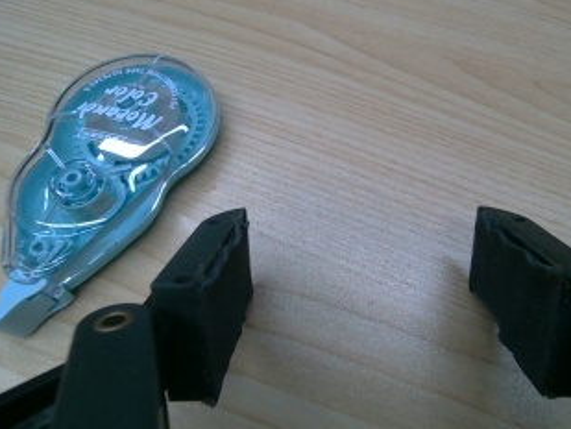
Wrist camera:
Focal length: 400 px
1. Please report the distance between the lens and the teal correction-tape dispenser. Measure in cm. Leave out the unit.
12
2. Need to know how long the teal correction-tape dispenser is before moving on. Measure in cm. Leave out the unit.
8
